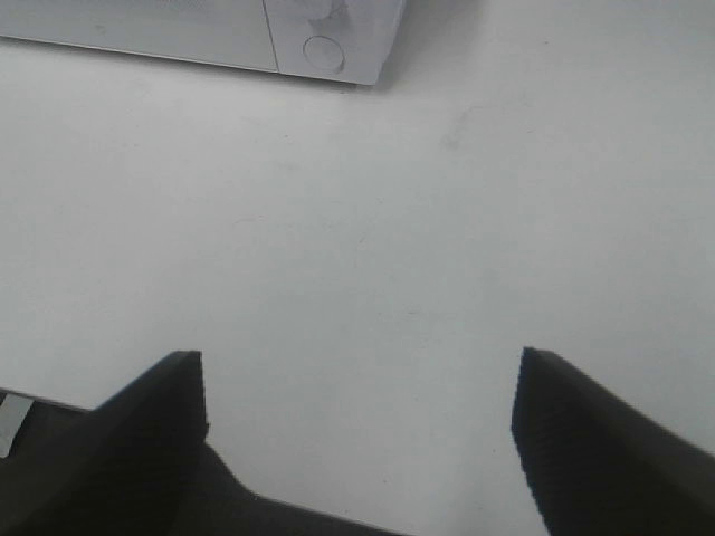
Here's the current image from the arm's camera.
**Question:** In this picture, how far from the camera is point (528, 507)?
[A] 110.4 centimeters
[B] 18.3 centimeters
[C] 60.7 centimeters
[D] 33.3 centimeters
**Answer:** D

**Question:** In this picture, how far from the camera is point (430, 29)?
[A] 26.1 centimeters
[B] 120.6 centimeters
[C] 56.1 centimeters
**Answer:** C

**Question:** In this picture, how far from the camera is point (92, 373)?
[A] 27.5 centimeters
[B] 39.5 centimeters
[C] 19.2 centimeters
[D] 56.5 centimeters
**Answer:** B

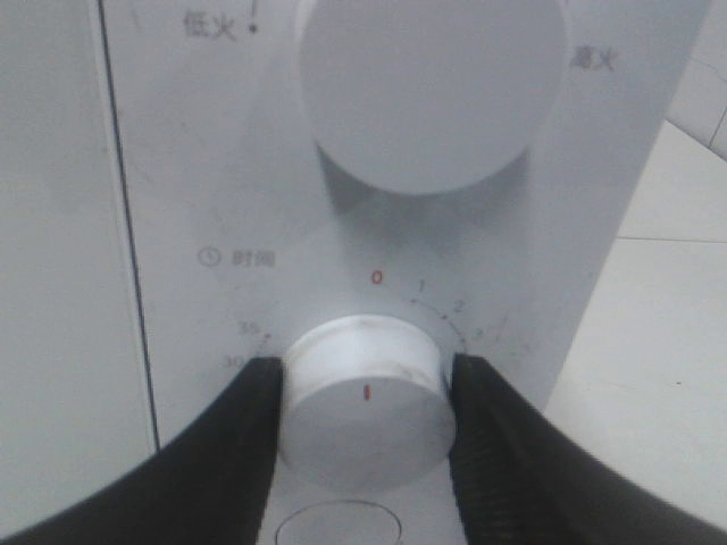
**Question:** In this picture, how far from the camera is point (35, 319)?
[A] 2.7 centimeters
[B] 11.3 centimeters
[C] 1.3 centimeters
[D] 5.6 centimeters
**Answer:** B

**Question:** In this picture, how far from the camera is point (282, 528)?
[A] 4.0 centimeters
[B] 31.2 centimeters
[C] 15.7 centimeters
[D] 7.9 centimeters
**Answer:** C

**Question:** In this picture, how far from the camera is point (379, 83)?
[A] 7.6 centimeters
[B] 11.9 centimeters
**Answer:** A

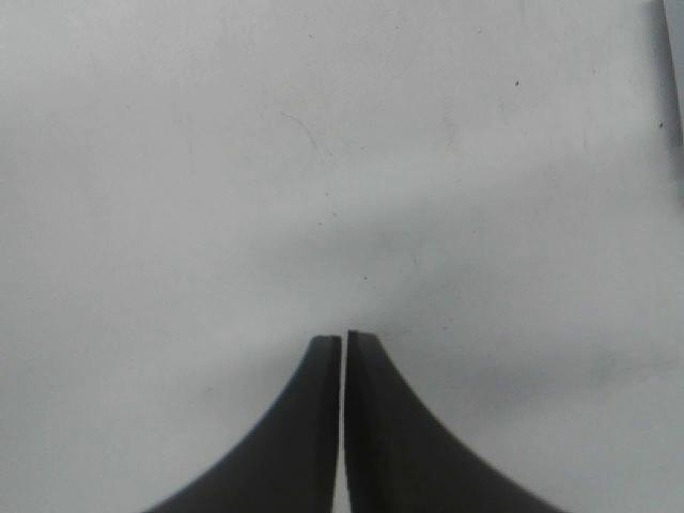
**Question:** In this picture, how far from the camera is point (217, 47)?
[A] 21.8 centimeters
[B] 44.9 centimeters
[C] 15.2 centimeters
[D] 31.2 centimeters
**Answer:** A

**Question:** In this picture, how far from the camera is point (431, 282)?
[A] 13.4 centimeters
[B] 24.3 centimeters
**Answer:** B

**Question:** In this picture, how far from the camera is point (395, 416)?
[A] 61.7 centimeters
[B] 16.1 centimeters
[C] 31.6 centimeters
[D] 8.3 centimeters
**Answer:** D

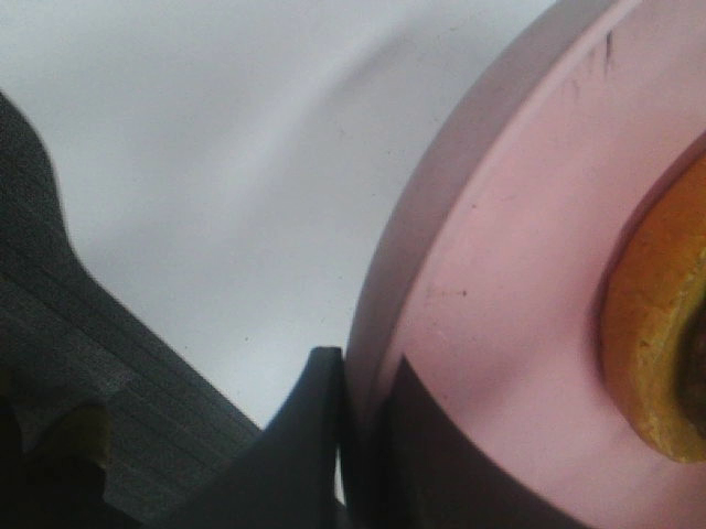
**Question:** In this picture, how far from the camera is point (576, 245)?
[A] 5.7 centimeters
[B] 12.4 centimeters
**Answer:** B

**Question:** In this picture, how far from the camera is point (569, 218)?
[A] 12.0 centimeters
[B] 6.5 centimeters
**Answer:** A

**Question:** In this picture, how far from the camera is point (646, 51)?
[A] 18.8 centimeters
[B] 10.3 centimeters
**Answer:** B

